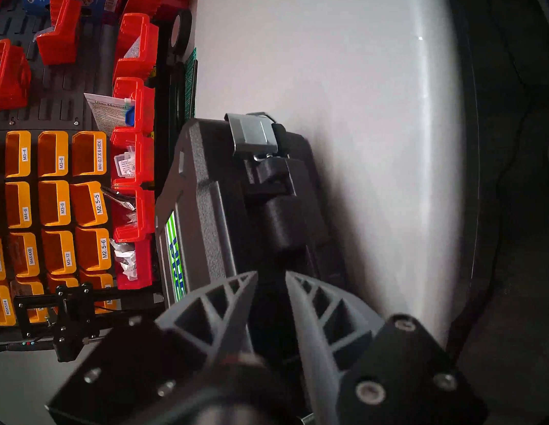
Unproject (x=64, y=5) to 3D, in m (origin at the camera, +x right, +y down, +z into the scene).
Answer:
(-0.395, -0.390, 0.328)

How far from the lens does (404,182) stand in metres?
0.162

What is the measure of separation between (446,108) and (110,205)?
0.587m

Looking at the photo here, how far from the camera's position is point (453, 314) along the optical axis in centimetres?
15.0

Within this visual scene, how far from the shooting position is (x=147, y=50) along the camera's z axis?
422 mm

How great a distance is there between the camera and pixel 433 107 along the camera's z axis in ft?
0.466

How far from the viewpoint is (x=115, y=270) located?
51.5 cm

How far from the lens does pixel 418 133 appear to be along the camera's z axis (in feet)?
0.496

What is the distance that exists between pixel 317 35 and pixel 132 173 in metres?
0.453

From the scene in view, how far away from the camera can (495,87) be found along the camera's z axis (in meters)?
0.651

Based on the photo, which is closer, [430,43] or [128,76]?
[430,43]

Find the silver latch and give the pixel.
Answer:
[253,130]

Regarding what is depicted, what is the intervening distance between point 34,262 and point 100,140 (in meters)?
0.287

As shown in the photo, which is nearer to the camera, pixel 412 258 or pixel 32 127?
pixel 412 258

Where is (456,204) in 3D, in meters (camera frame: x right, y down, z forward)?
(0.111, -0.005, 0.142)

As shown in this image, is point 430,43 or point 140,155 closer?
point 430,43

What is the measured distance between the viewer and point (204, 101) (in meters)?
0.449

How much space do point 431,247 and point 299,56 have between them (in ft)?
0.688
